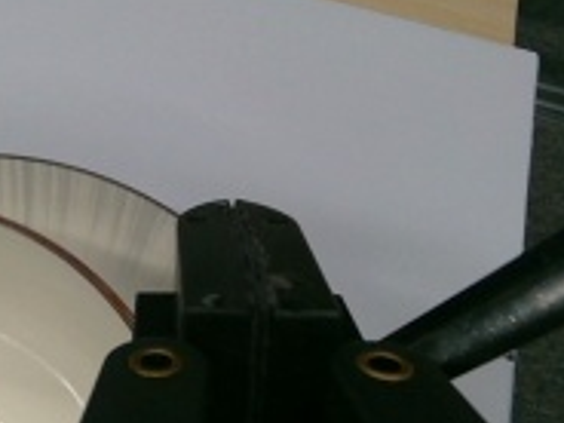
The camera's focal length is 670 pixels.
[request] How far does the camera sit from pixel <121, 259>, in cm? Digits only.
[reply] 17.8
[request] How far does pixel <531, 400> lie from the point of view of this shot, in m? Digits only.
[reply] 0.952
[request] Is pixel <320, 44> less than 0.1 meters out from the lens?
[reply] No
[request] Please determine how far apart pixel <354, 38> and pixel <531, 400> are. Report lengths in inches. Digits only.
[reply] 32.0
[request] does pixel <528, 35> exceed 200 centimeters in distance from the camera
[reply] No
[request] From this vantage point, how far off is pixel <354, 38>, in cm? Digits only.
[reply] 26.6
